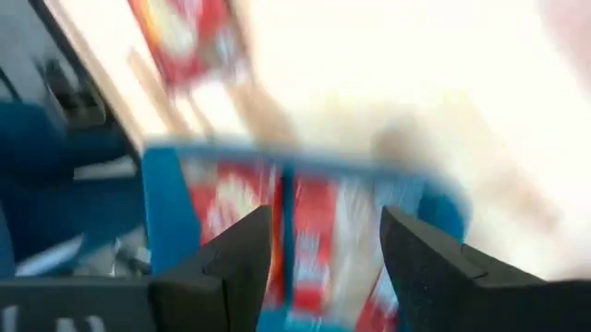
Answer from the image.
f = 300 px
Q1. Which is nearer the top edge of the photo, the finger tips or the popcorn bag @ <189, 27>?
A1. The popcorn bag @ <189, 27>.

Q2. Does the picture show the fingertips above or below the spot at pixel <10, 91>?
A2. Below.

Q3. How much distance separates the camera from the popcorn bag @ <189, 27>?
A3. Roughly 28.5 centimetres.

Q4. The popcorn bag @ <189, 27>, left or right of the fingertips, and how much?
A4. Left by 11.4 centimetres.

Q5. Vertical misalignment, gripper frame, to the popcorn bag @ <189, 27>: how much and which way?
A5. Up by 8.2 centimetres.

